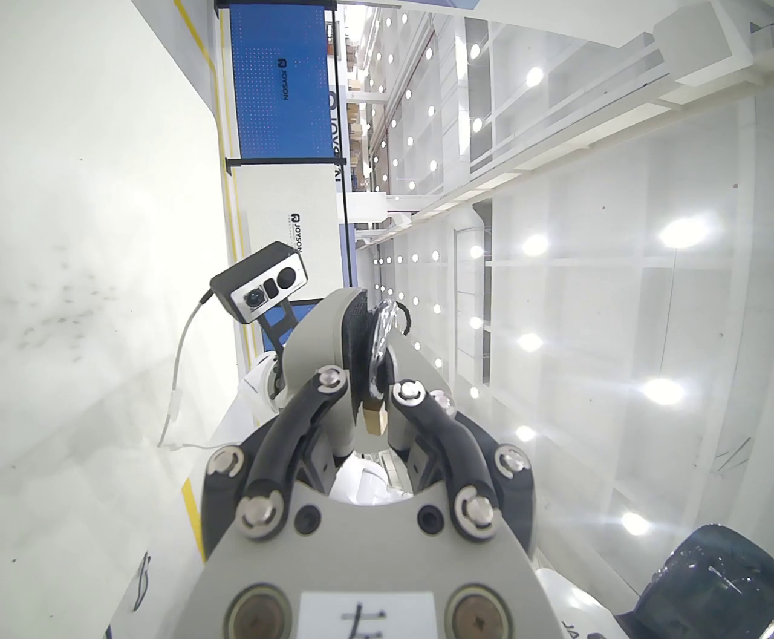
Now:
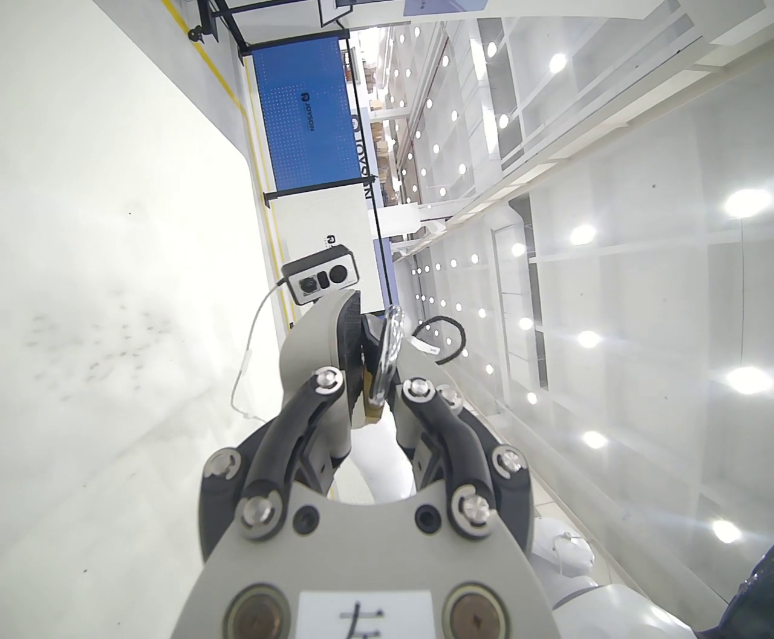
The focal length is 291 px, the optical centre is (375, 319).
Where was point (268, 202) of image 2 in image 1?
[230, 169]
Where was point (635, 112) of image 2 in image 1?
[597, 136]
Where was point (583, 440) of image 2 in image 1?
[516, 433]
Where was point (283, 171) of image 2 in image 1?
[249, 138]
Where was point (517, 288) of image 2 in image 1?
[471, 288]
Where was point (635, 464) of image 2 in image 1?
[558, 458]
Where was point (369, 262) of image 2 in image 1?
[333, 246]
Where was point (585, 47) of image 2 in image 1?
[561, 65]
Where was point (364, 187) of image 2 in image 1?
[334, 169]
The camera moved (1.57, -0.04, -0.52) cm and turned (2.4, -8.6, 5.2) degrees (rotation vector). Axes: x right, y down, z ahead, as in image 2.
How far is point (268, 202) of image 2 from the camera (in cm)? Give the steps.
Same point in image 1: (230, 169)
Lens distortion: small
With the camera's turn undone = (230, 169) rotated by (-2.4, 8.6, -5.2) degrees = (272, 203)
Disparity in x = 272 - 268 = 4 px, too small to triangulate
Estimated depth ~ 301.2 cm
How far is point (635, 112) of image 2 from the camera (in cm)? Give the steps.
Same point in image 1: (597, 136)
Lens distortion: too large to triangulate
Estimated depth ~ 303.5 cm
